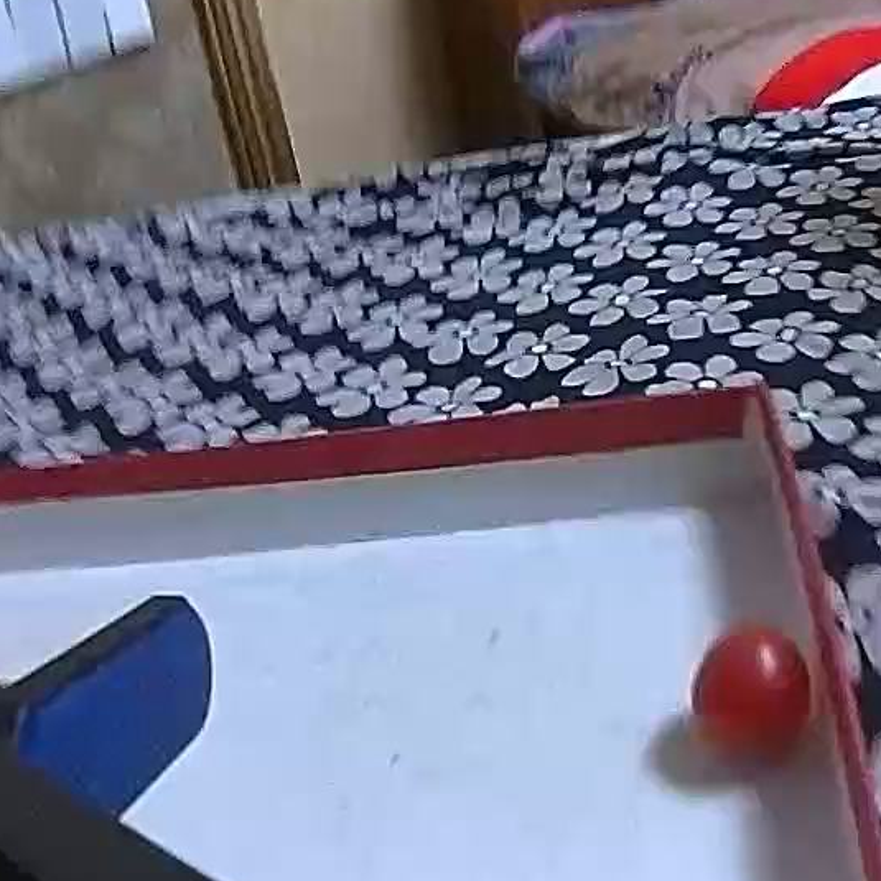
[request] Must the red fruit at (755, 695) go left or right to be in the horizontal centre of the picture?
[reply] Left.
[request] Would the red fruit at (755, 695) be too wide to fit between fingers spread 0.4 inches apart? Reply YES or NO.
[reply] YES.
